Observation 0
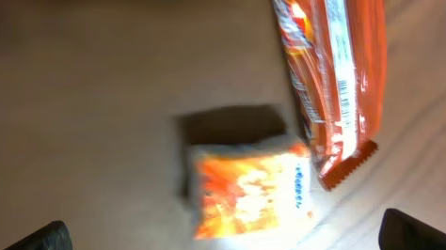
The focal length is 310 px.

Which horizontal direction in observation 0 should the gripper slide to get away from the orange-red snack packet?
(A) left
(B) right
(A) left

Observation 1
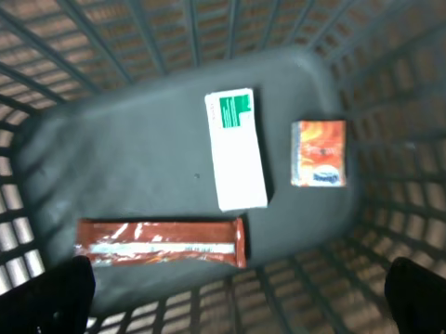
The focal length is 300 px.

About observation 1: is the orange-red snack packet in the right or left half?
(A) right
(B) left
(A) right

